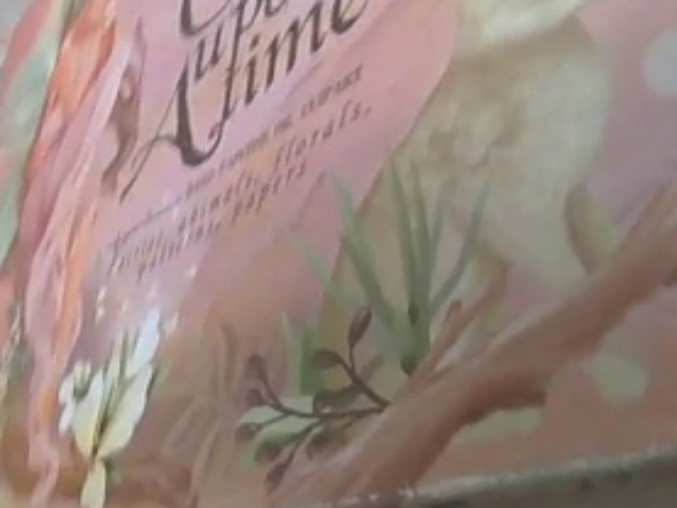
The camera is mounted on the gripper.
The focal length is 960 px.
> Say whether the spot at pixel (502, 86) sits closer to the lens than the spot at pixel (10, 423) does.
yes
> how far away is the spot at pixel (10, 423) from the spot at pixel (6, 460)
0.8 cm
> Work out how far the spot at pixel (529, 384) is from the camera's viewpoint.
9.0 cm
